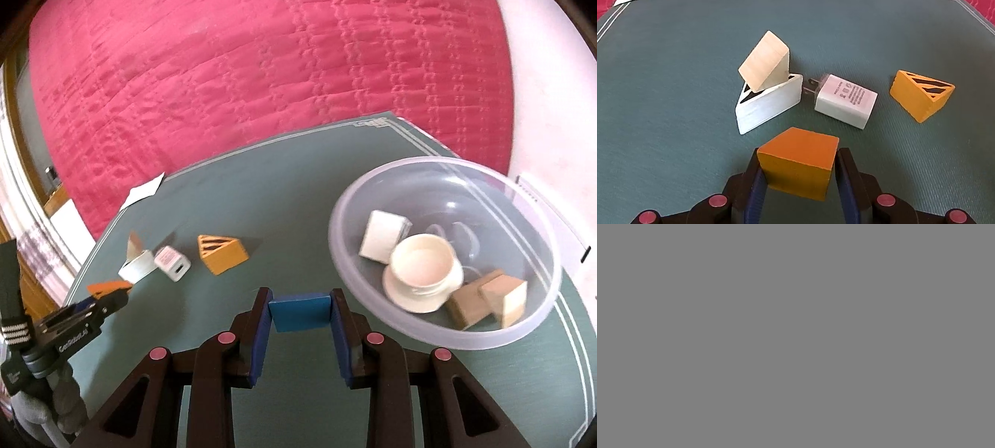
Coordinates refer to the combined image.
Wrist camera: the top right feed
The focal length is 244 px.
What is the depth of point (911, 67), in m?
0.256
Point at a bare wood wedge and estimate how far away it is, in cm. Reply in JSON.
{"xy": [763, 59], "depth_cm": 16.8}
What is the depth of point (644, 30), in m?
0.272
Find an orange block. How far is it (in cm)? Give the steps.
Position in the image: (799, 169)
Endpoints: (756, 152), (832, 170)
Span in the image = sqrt((832 - 756)**2 + (170 - 152)**2) = 78 px
Physical span ~ 3.2 cm
Depth = focal length * physical span / span in the image = 244 * 3.2 / 78 = 10.0 cm
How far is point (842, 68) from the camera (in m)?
0.242
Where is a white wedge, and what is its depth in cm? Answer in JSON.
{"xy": [769, 106], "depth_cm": 17.6}
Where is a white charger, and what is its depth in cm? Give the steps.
Position in the image: (846, 100)
Endpoints: (830, 116), (845, 79)
Span in the image = sqrt((845 - 830)**2 + (116 - 79)**2) = 40 px
Physical span ~ 3.2 cm
Depth = focal length * physical span / span in the image = 244 * 3.2 / 40 = 19.5 cm
